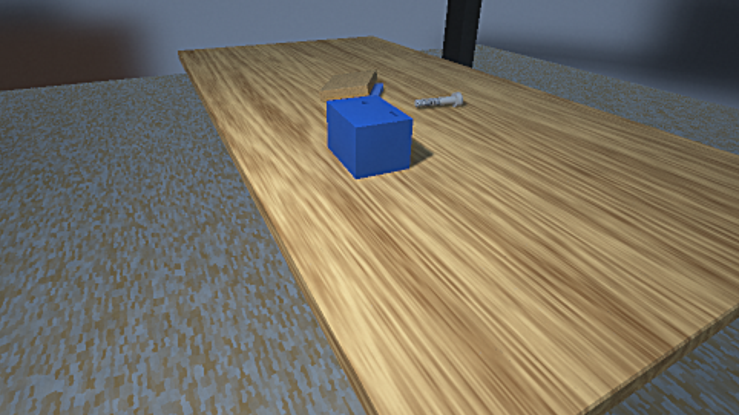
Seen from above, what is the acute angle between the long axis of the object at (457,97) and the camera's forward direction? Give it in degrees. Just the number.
71
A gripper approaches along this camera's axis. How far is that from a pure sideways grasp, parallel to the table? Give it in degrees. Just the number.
33
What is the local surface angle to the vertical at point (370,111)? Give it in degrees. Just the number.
89
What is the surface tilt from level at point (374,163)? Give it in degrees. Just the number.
90
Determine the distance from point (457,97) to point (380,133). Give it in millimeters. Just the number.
347
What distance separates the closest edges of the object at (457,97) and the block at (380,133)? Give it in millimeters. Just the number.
172
